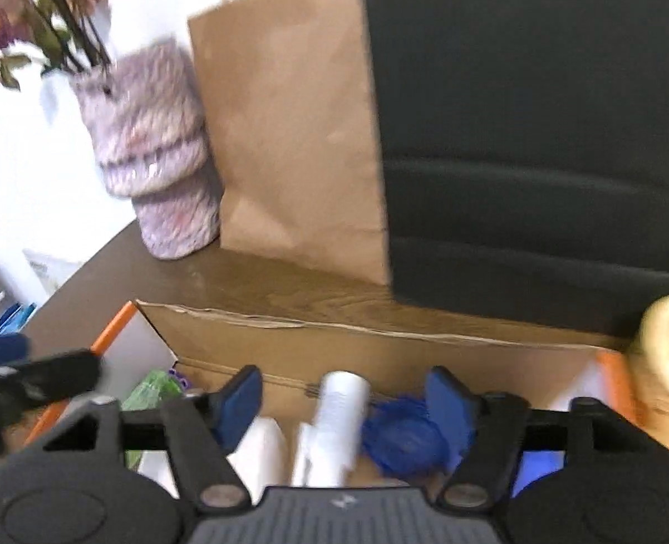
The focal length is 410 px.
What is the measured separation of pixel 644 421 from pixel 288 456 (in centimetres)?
21.4

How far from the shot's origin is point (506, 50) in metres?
0.201

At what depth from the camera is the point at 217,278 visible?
1.380 ft

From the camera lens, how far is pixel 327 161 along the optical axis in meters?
0.336

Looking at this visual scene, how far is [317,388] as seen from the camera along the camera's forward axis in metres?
0.284

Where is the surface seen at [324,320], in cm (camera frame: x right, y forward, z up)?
(-0.9, 34.8, -4.1)

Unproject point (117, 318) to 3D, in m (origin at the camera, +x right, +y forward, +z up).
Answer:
(-0.162, 0.278, -0.034)

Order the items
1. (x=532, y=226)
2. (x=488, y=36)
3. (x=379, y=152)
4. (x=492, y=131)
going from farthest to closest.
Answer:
(x=379, y=152), (x=532, y=226), (x=492, y=131), (x=488, y=36)

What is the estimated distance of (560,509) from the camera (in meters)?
0.047

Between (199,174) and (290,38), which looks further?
(199,174)

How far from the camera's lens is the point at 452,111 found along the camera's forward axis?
0.239 m

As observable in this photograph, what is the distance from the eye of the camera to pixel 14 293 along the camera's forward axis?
4.492 feet

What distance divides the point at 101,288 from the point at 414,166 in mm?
394

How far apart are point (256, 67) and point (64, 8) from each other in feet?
0.721

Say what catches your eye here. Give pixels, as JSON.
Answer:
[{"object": "white tube", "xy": [335, 416]}]

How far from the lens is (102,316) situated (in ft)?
1.328

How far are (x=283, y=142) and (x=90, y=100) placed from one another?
20.6 cm

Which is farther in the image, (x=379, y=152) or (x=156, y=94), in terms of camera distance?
(x=156, y=94)
